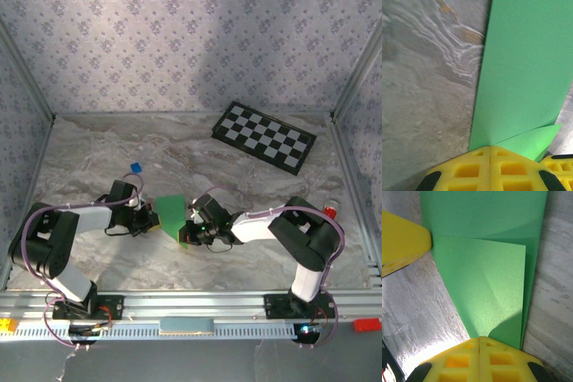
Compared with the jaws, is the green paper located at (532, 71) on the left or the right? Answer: right
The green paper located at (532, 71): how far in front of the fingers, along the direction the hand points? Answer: 1.7 cm
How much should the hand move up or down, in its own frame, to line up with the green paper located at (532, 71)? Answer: 4.6 cm up
